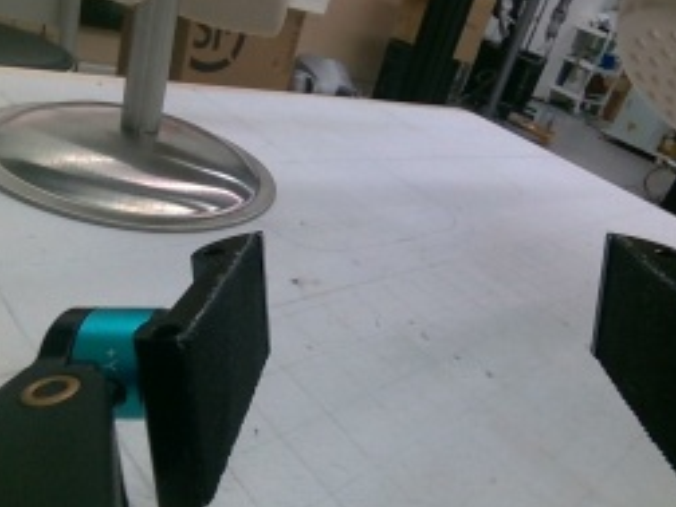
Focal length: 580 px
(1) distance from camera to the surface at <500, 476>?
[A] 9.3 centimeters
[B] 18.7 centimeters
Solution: B
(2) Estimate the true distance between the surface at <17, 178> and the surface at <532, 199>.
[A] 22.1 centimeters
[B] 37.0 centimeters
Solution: B
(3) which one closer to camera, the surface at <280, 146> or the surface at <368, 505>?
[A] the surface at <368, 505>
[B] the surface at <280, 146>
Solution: A
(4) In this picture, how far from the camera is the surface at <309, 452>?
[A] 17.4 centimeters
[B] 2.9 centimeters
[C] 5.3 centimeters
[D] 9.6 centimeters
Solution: A
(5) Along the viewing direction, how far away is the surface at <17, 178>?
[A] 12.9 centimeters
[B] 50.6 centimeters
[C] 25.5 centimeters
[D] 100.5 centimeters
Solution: C
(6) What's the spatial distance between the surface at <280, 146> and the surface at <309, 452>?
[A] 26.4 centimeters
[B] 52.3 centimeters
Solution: A
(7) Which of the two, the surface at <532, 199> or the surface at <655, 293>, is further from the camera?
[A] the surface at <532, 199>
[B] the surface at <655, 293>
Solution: A
